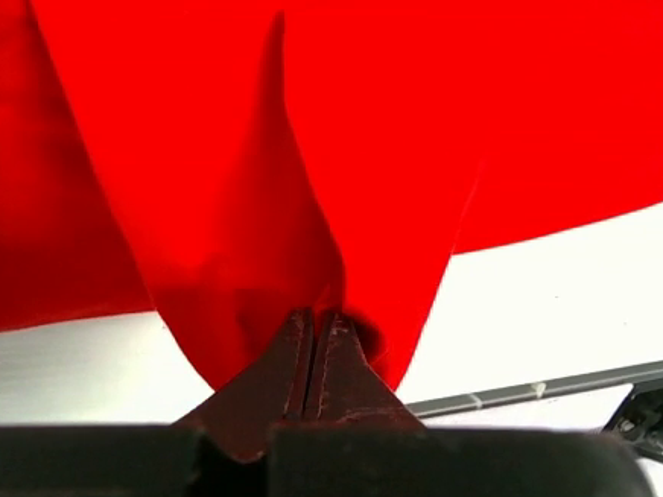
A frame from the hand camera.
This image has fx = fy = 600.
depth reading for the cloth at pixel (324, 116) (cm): 19.4
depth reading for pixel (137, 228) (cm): 17.3
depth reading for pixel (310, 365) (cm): 10.6
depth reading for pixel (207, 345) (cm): 18.0
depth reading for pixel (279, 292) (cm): 18.6
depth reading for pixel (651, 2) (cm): 27.2
